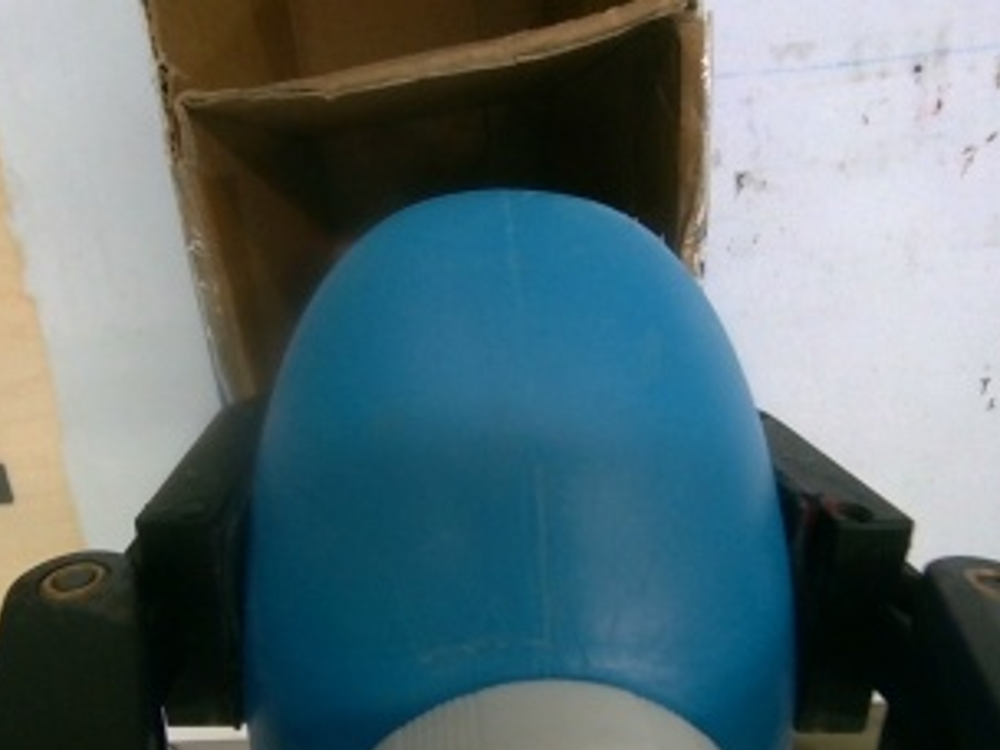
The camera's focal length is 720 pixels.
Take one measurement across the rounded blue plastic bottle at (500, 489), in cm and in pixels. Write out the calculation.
True span: about 5.6 cm
Edge pixels: (257, 491), (770, 487)
Apparent span = sqrt((770 - 257)^2 + (491 - 487)^2) = 513 px
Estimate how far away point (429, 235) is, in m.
0.087
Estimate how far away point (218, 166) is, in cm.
15.3
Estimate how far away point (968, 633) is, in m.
0.061
